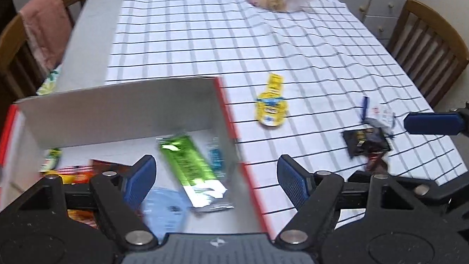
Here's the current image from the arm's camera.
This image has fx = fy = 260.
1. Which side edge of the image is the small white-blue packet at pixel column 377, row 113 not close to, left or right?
left
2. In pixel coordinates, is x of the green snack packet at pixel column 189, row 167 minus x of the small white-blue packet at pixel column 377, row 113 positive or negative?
negative
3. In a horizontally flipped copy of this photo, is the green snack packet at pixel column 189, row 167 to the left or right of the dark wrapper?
right
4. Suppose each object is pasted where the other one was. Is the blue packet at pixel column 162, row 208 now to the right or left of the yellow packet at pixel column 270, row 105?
right
